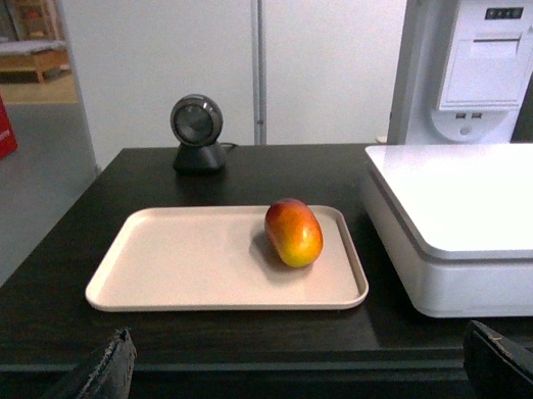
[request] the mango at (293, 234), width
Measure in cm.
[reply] 6.1 cm
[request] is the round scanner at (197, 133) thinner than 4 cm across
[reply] no
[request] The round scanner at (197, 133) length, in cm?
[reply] 13.6 cm
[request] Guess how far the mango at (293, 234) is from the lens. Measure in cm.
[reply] 46.4 cm
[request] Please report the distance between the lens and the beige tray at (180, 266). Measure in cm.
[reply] 49.4 cm
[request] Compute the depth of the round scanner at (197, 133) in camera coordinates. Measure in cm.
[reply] 72.7 cm
